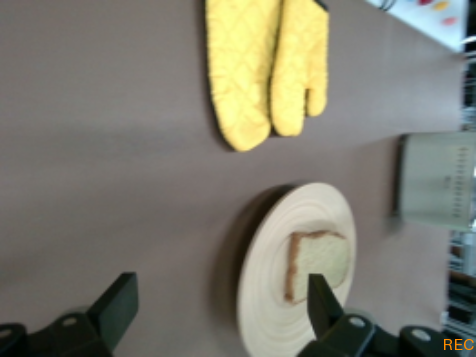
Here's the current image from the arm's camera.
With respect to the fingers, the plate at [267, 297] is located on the right.
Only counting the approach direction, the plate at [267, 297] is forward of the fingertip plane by 10.4 inches.
